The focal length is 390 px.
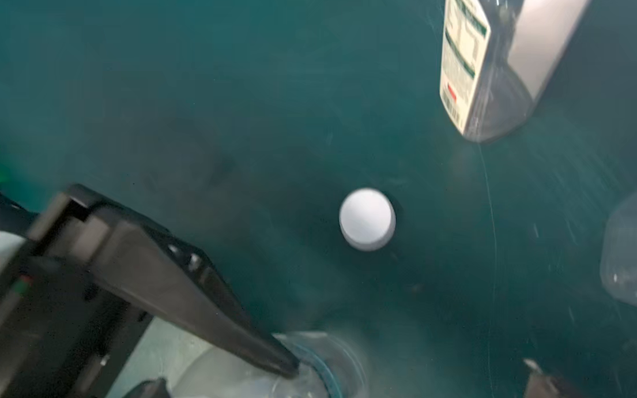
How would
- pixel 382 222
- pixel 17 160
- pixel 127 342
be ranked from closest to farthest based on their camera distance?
1. pixel 127 342
2. pixel 382 222
3. pixel 17 160

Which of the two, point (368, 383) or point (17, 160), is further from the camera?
point (17, 160)

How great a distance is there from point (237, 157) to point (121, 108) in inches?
5.31

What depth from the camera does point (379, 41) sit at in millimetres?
335

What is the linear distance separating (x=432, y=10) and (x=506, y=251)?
20.5cm

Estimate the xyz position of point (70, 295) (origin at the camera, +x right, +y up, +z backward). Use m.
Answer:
(-0.086, -0.031, -0.142)

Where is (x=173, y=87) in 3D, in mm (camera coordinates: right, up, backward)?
(-135, 99, -371)

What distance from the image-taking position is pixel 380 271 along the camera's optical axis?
0.275m

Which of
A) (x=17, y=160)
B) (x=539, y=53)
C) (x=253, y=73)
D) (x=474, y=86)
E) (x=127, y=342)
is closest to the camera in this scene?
(x=127, y=342)

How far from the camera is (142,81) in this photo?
38.1 centimetres

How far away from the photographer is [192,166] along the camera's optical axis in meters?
0.338

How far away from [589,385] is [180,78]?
1.275ft

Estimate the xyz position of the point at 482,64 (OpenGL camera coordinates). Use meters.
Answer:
(0.093, 0.071, -0.211)

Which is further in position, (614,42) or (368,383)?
(614,42)

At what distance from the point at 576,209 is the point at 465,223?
75 millimetres

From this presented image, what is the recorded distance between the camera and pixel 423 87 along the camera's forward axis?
1.023 feet

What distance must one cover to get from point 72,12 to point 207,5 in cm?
16.3

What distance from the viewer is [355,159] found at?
30.6 centimetres

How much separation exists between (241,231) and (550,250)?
0.735ft

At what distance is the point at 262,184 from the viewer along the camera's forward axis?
1.042ft

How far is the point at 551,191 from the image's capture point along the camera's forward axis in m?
0.264

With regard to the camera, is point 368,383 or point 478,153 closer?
point 368,383

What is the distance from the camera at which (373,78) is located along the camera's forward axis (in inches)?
12.81
